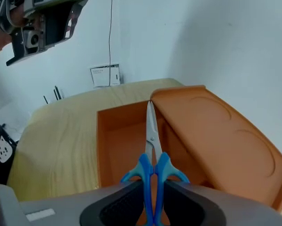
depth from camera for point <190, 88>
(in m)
0.213 m
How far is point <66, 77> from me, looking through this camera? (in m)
1.001 m
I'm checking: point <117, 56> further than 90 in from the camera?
no
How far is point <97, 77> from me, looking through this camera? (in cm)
109.6 cm
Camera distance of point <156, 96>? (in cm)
20.1 cm
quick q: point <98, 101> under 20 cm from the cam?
no
